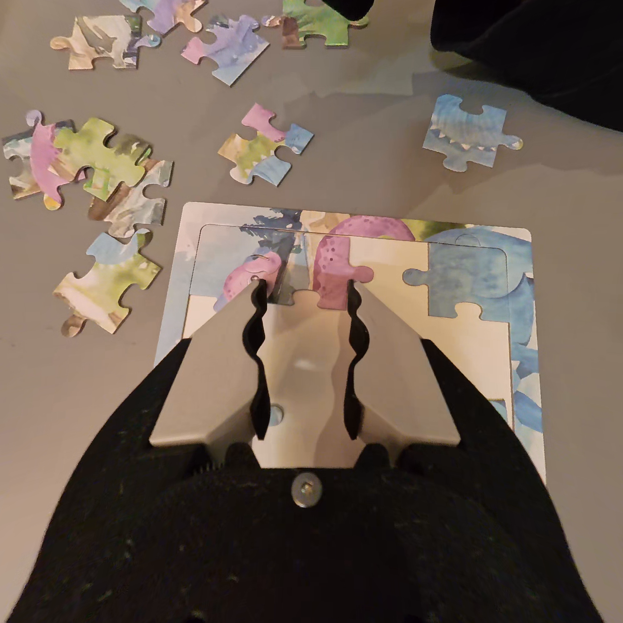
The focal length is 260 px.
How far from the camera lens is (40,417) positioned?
0.14 meters

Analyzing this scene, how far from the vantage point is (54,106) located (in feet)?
0.58

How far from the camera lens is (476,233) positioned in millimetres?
162

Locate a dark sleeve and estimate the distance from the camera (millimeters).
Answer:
(539, 43), 154 millimeters

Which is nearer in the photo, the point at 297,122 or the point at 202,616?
the point at 202,616

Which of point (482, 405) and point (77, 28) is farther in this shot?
point (77, 28)

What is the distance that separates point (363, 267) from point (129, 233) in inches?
5.73

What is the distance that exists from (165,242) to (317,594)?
0.17 metres

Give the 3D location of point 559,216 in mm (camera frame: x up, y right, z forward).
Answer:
(60, 155, 164)

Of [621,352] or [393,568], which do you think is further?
[621,352]

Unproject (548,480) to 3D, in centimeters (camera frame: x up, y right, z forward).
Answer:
(-8.9, 12.4, 13.7)

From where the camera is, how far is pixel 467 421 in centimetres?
6.7

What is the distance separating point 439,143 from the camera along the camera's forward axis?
0.566ft

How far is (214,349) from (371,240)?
0.378 ft

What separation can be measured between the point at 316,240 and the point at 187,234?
80 mm

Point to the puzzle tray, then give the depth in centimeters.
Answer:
(170, 313), 15.3 centimeters

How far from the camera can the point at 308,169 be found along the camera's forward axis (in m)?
0.17

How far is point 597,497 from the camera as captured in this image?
13.6 centimetres

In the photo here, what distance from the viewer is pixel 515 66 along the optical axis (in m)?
0.17
